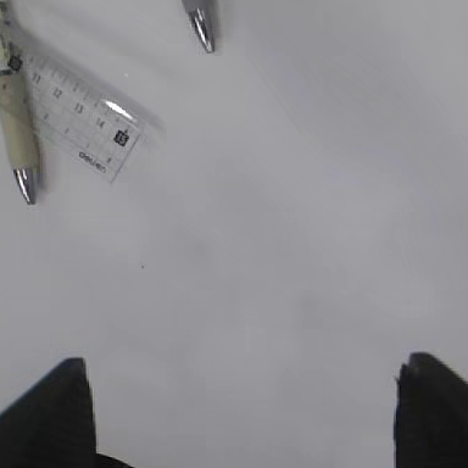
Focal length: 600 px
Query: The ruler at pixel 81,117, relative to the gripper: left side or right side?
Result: left
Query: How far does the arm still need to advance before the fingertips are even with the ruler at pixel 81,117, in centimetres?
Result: 13.5 centimetres forward.
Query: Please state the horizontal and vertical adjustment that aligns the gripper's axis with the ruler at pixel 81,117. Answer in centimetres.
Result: 6.0 centimetres left, then 2.3 centimetres up.
